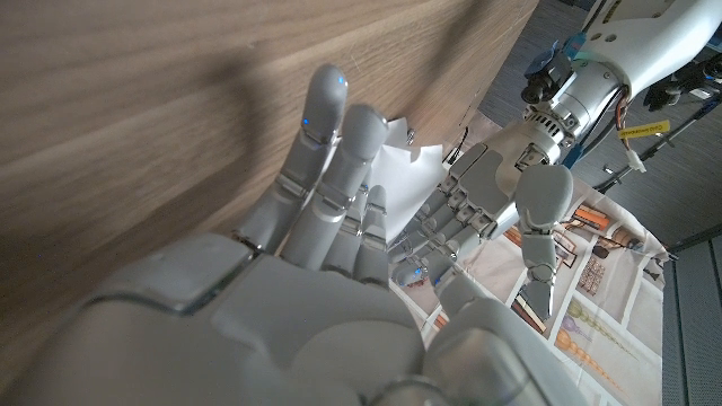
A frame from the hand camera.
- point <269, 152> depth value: 0.13 m
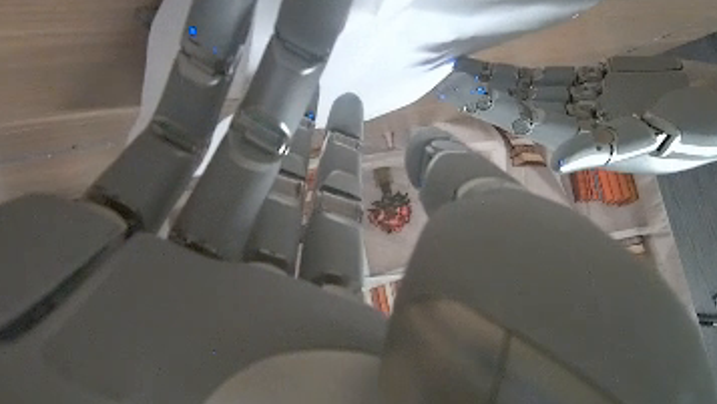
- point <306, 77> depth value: 0.10 m
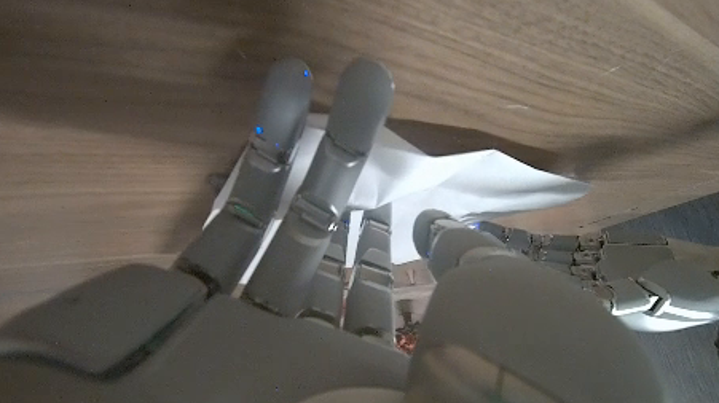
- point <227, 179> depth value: 0.19 m
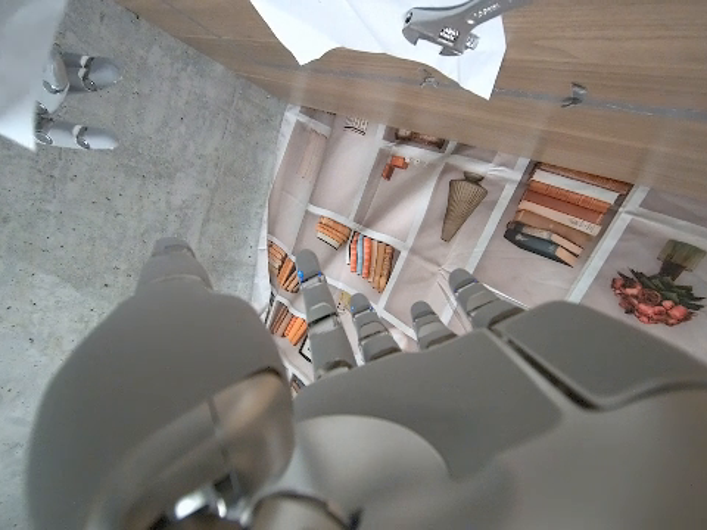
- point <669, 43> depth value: 0.23 m
